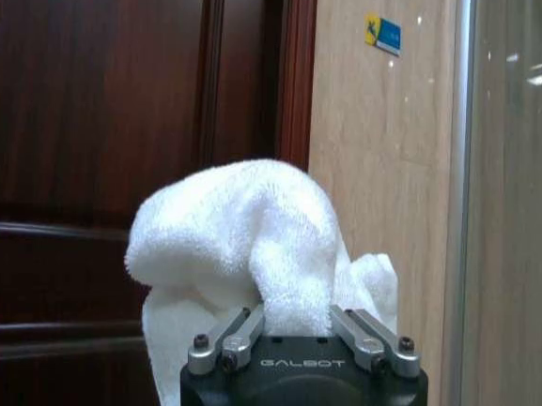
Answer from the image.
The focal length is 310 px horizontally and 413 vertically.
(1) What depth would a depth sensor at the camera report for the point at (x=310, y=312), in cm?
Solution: It's 17.4 cm away.
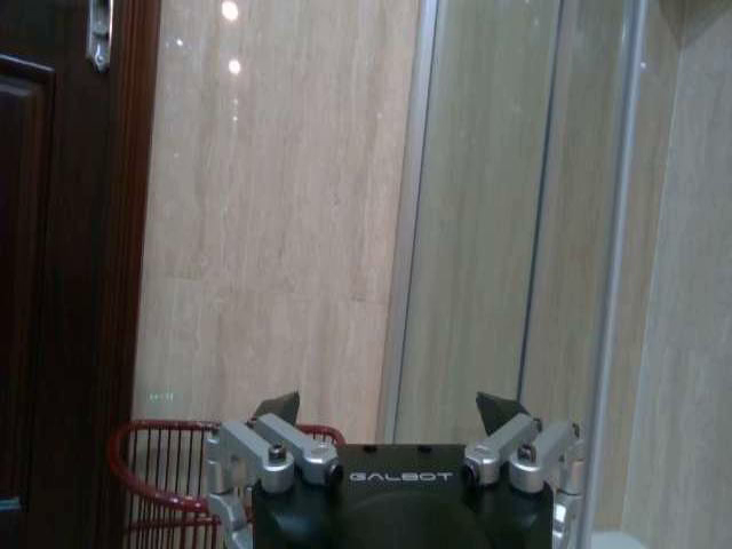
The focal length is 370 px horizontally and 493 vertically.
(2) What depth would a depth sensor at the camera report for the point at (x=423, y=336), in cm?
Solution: It's 73.8 cm away.
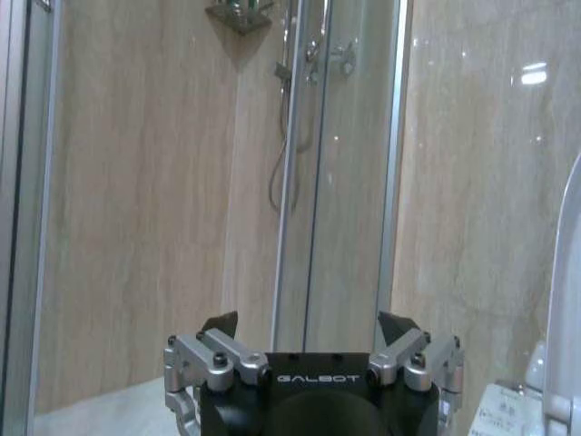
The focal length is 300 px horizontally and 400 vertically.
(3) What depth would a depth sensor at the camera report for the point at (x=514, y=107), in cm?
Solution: It's 73.3 cm away.
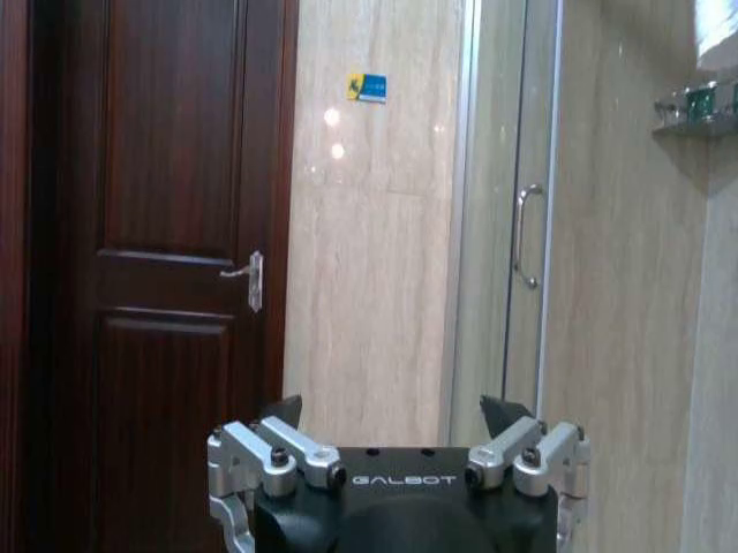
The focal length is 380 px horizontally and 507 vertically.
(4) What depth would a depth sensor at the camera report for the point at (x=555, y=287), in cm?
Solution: It's 124.6 cm away.
